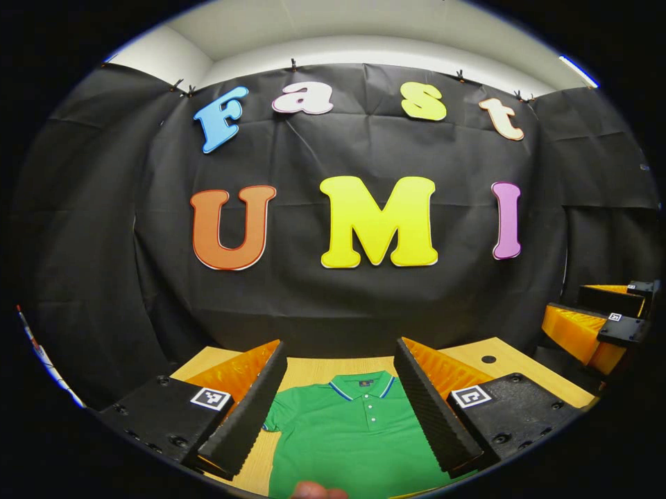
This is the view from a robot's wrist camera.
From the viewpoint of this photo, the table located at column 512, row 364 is 0.409m away.
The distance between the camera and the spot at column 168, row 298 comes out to 0.609m.
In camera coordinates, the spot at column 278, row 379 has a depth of 0.116m.
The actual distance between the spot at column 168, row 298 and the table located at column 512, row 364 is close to 1.151m.
